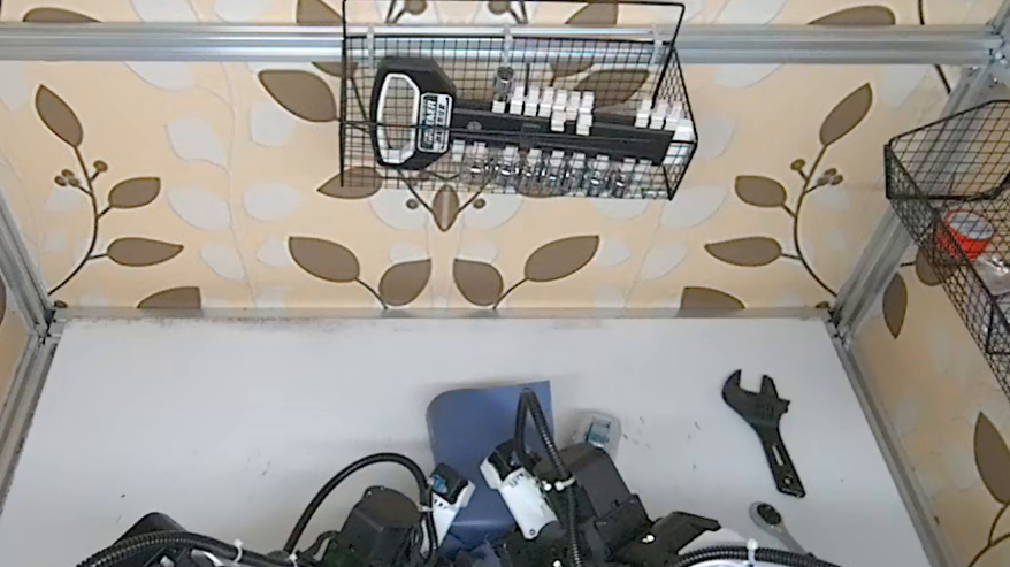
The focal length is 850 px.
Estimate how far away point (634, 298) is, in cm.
124.0
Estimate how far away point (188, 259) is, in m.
1.190
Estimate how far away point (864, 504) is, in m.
1.020
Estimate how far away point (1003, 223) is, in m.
0.894
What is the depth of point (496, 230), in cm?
114.9
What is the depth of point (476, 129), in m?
0.864
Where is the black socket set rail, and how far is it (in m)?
(419, 116), 0.851 m
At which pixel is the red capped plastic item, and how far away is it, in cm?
(963, 227), 89.5 cm
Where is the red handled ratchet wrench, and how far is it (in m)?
(762, 512), 1.003 m
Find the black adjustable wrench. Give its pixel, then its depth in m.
(764, 407), 1.107 m
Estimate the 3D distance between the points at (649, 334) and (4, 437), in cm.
91.3
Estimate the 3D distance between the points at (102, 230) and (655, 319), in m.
0.787
